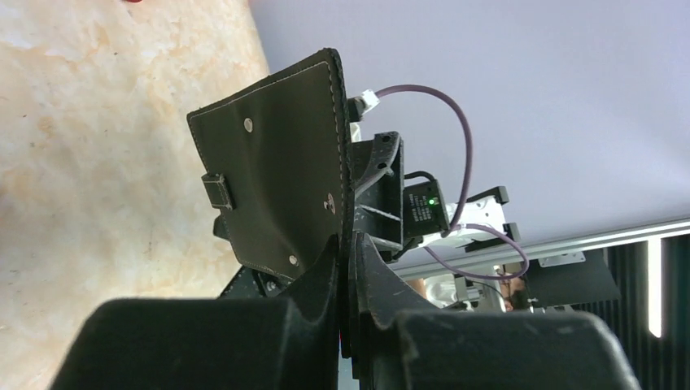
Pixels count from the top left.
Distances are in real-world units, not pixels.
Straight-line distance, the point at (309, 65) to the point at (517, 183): 0.80 m.
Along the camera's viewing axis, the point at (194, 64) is 0.44 m out.
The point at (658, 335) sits 0.03 m from the camera.
